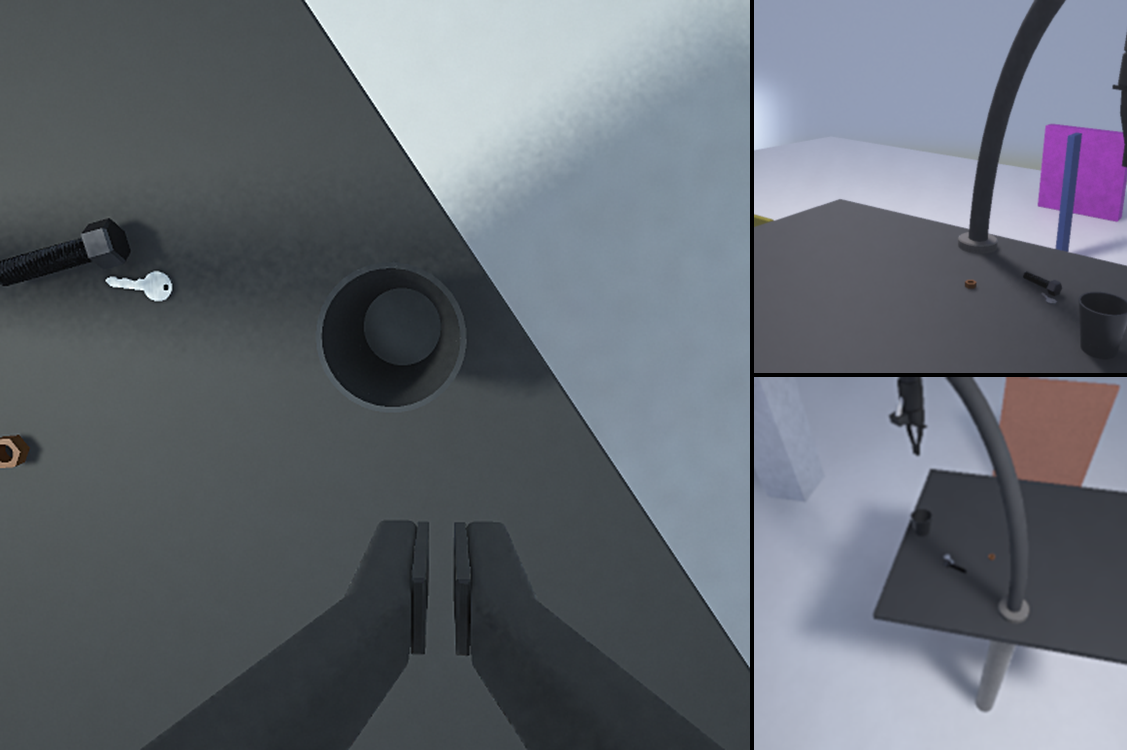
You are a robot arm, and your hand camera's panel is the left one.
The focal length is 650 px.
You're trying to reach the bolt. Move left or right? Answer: left
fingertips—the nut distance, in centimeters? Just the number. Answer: 42.2
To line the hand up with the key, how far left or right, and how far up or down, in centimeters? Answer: left: 18.7, then up: 5.3
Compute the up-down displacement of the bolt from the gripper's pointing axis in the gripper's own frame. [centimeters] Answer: up: 7.1
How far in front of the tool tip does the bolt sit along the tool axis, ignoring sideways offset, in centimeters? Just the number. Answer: 27.8
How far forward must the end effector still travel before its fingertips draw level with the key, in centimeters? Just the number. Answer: 29.3
